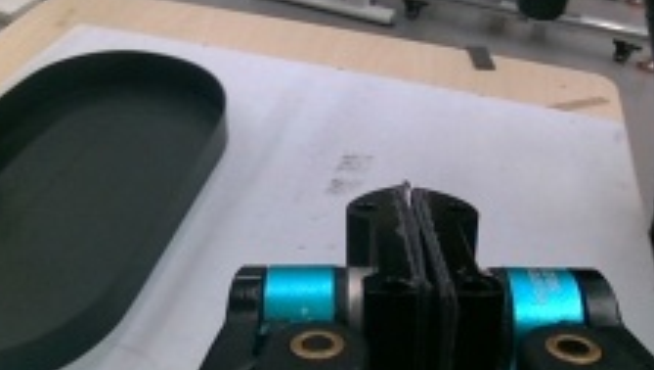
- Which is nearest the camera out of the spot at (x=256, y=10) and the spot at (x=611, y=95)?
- Between the spot at (x=611, y=95) and the spot at (x=256, y=10), the nearer to the camera turns out to be the spot at (x=611, y=95).
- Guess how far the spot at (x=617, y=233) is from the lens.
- The camera sees the spot at (x=617, y=233) at a depth of 0.43m.
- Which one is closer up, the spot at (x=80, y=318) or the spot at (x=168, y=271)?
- Comparing the spot at (x=80, y=318) and the spot at (x=168, y=271), the smaller distance from the camera belongs to the spot at (x=80, y=318).
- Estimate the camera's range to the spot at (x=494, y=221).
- The z-distance from the camera to the spot at (x=494, y=221) is 0.43m.
